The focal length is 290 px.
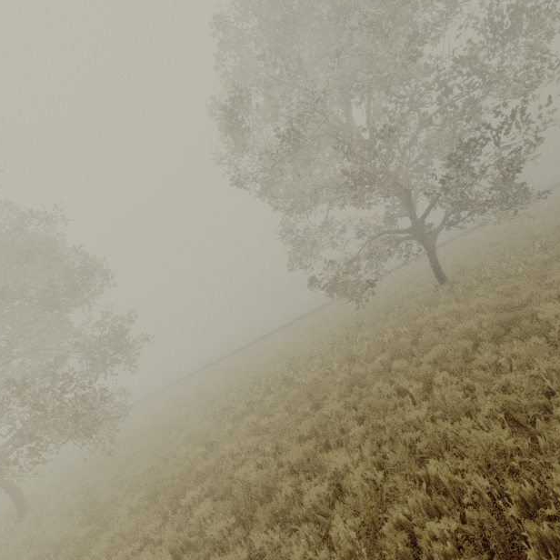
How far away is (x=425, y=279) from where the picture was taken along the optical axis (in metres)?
19.0

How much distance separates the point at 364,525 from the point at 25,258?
48.6 ft

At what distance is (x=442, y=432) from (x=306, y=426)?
327 cm

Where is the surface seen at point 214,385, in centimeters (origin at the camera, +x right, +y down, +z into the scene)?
(-460, 735, 2015)

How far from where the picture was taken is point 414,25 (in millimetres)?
11026

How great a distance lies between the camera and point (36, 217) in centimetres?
1386

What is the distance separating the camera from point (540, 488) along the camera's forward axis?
3.49 metres

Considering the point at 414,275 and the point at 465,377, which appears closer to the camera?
the point at 465,377

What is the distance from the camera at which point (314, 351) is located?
563 inches

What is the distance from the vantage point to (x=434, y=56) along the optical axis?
1200 cm

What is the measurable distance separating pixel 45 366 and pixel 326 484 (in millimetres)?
11704

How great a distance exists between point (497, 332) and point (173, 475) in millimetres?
10090

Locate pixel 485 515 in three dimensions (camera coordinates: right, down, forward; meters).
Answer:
(2.37, 2.72, 3.33)

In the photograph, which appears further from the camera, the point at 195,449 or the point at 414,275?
the point at 414,275

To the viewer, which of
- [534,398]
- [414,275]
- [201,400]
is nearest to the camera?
[534,398]

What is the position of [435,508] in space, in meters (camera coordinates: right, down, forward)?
(2.16, 3.17, 3.99)

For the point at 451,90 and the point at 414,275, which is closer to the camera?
the point at 451,90

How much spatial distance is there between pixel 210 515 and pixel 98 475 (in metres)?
10.6

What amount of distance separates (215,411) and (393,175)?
1430 centimetres

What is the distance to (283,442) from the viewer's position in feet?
23.5

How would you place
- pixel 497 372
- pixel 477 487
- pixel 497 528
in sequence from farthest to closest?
pixel 497 372, pixel 477 487, pixel 497 528

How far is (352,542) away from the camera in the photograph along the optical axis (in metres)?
4.16
